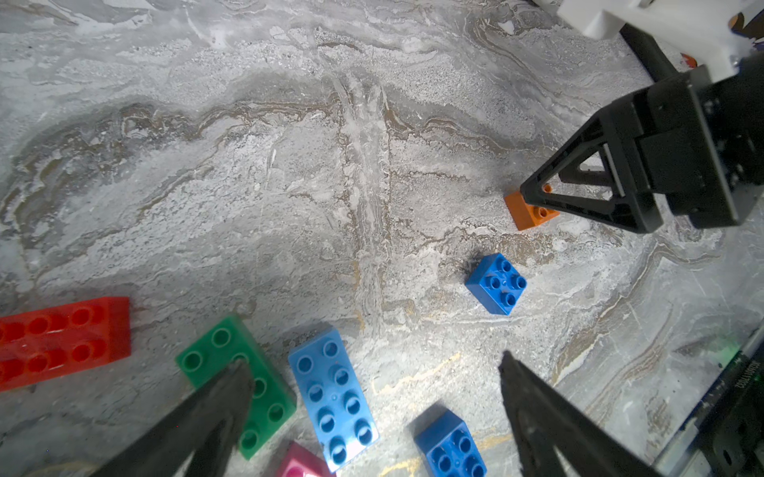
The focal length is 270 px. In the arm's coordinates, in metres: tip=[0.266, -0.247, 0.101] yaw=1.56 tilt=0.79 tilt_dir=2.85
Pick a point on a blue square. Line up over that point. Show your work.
Blue square: at (450, 446)
Spot straight below the gripper: (344, 349)
Offset right in the image ~ 0.069 m
Offset up in the image ~ -0.056 m
Image right, in the arm's axes = (cos(yaw), sin(yaw)) = (cos(1.56), sin(1.56)) = (0.011, 1.000)
Image up, in the arm's axes = (-sin(yaw), cos(yaw)) = (-1.000, 0.011)
Move = offset right * image right + offset up * image up = 0.069 * (0.011, 1.000) + (-0.056) * (-1.000, 0.011) = (0.057, 0.068) m
Goal = tip + move = (0.266, -0.247) + (0.057, 0.068) = (0.323, -0.179) m
Length of the move = sqrt(0.057**2 + 0.068**2) = 0.089 m
Already lined up (within 0.02 m)? 0.089 >= 0.02, so no
